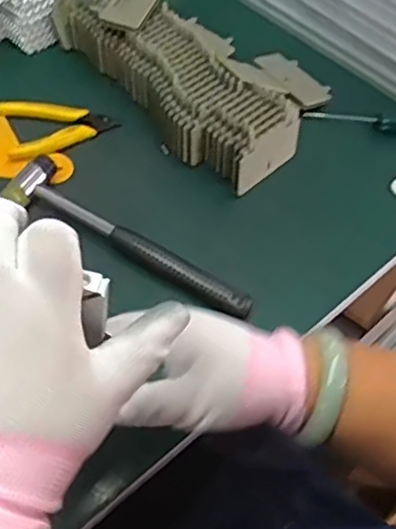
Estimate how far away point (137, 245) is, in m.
0.52
